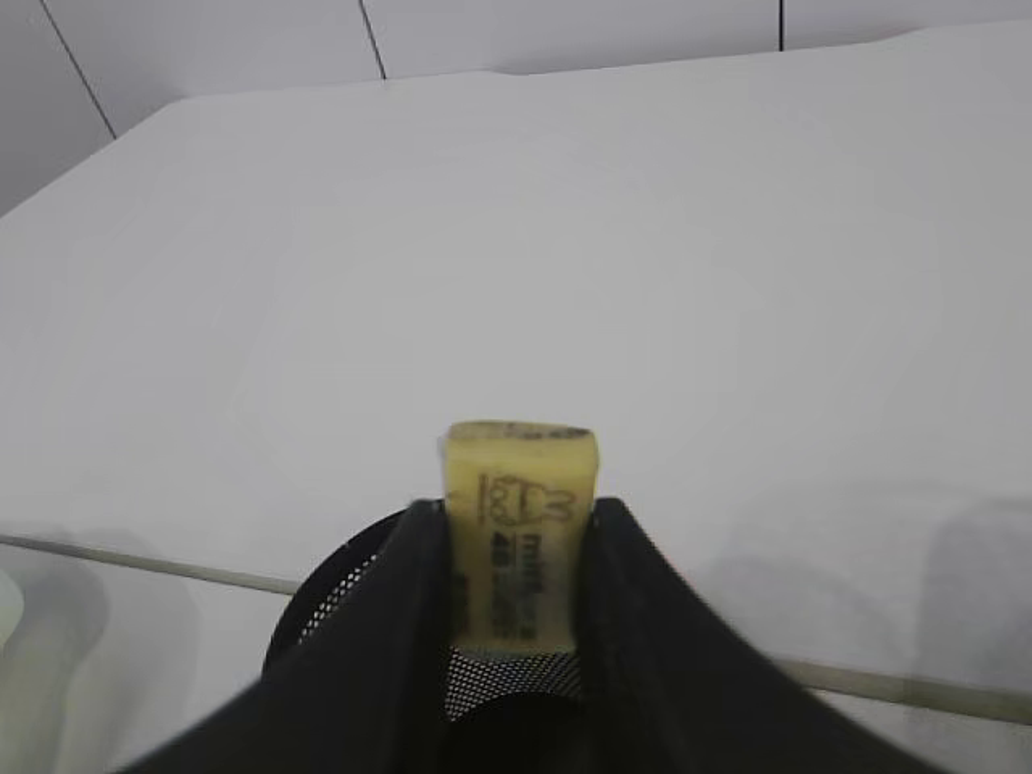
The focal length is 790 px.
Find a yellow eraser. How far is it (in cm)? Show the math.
Location: (521, 507)
Edges: (520, 423), (520, 655)
Apparent size = 655 − 423 = 232 px
Actual size ≈ 3.4 cm
Distance from the camera = focal length × actual size ÷ apparent size = 790 × 3.4 ÷ 232 = 11.6 cm
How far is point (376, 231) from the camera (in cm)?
58.4
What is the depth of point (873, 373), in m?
0.361
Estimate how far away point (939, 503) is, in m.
0.299
